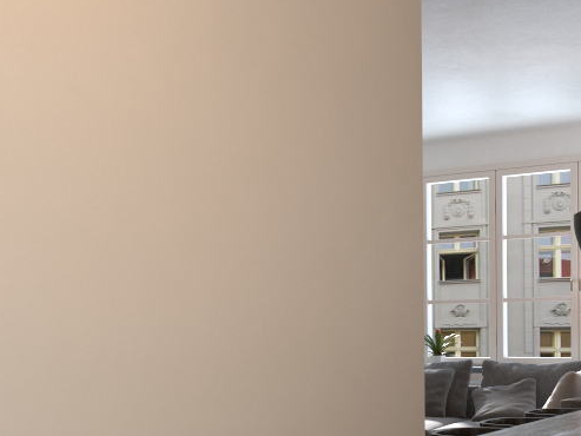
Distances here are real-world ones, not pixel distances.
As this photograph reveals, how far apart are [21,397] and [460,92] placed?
6322 mm

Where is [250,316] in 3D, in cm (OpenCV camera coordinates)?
(-8, 20, 208)

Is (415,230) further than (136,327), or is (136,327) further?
(415,230)

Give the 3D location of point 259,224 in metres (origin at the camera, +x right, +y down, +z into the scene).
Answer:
(-0.06, 0.01, 2.13)

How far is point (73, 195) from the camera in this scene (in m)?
1.67

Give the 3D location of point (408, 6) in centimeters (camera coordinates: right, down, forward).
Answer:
(30, -54, 280)

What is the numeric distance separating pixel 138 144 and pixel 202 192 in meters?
0.20

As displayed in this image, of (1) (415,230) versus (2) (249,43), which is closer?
(2) (249,43)

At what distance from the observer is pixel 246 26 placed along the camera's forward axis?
214 cm

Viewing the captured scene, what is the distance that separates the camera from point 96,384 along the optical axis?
5.50 feet

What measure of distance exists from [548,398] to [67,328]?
6.30 meters

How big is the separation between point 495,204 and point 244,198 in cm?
721

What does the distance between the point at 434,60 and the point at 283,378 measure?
4.74m

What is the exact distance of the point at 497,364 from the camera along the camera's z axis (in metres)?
8.32

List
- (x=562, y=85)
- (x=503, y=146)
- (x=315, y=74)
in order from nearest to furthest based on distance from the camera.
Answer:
(x=315, y=74), (x=562, y=85), (x=503, y=146)

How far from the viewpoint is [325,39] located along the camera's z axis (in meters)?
2.42

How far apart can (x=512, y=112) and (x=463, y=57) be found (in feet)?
6.06

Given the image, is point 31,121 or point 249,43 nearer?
point 31,121

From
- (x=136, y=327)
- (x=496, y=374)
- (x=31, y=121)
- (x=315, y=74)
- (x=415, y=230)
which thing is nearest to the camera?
(x=31, y=121)

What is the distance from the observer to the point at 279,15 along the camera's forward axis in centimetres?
225

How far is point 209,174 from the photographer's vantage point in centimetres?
199

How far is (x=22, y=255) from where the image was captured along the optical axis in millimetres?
1563

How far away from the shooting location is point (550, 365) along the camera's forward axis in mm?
8107
